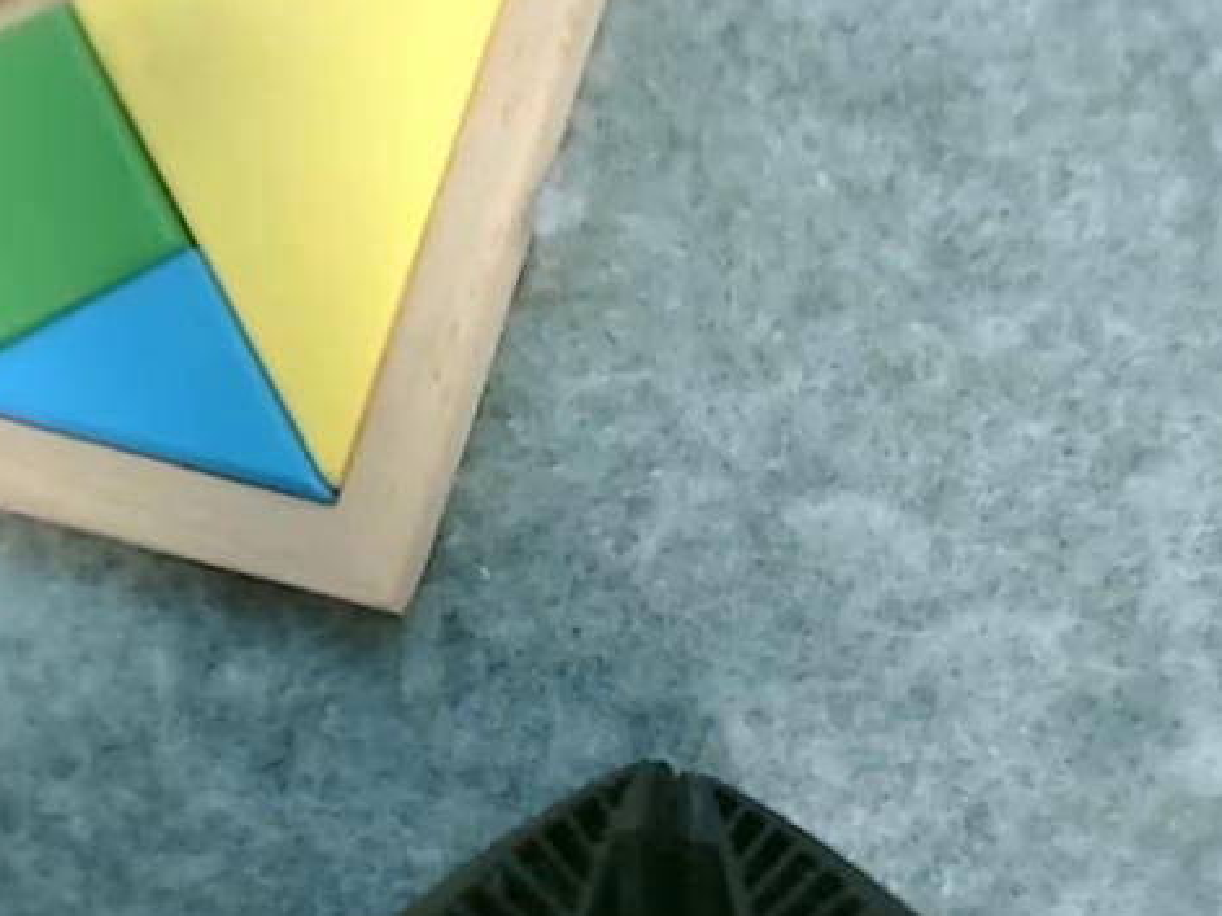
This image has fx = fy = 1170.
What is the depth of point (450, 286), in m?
0.132
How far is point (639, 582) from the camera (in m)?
0.134
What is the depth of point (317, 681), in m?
0.131
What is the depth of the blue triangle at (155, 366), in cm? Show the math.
Real size ≈ 2.3 cm
Edges: (132, 452), (186, 252)
Size in pixels = √((186 - 132)² + (452 - 252)²) = 207 px
Depth = focal length × real size / size in pixels = 1170 × 2.3 / 207 = 13.0 cm
